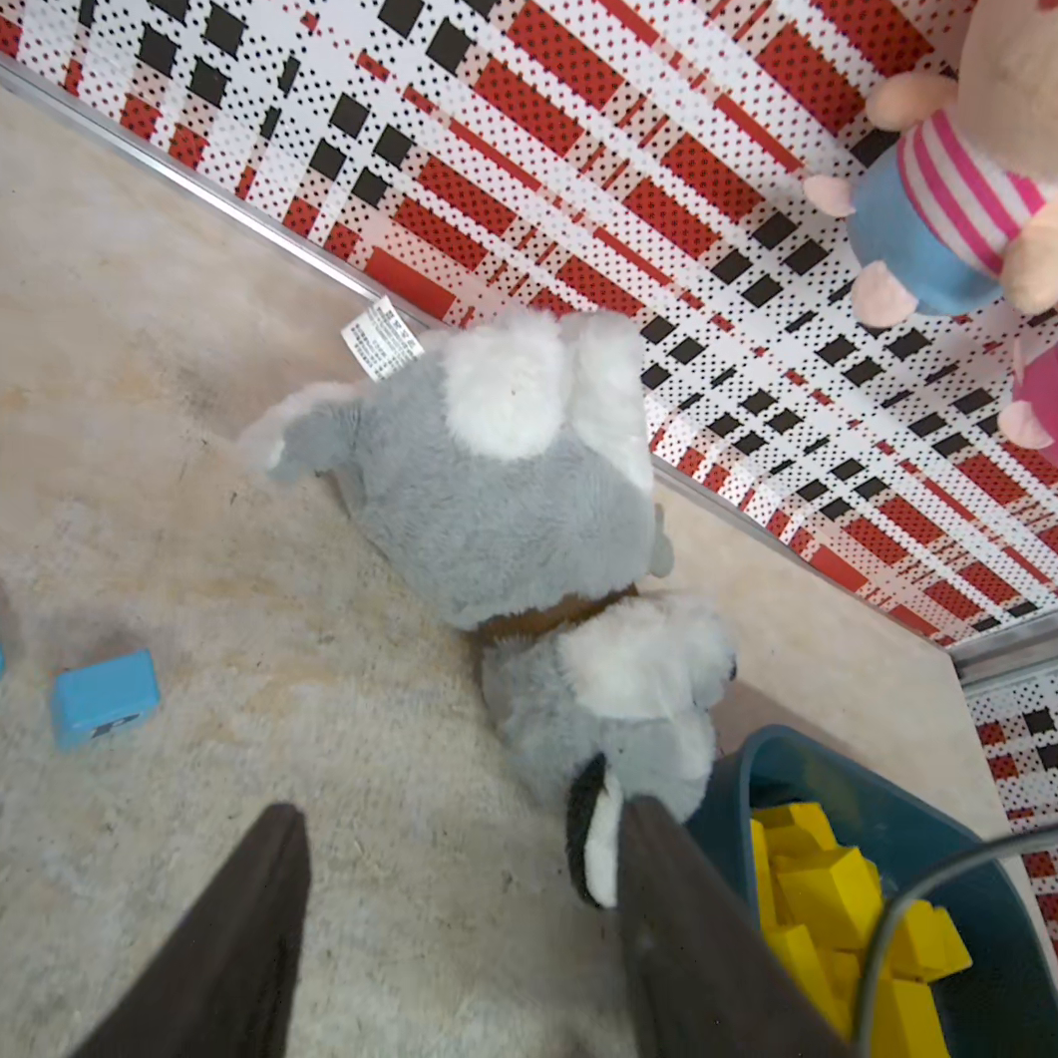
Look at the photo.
**Kindly provide the distance between the yellow cube at <831, 889> and the grey plush dog at <485, 457>. In centimeters, please. A rough figure will do. Leave out the unit.**
24

**How wide does the hand have to open to take the yellow cube at <831, 889> in centimeters? A rough figure will do. Leave out the unit.**
4

**In this picture, how far from the camera is the grey plush dog at <485, 457> in centimeters? A rough figure will do. Leave out the unit.**
28

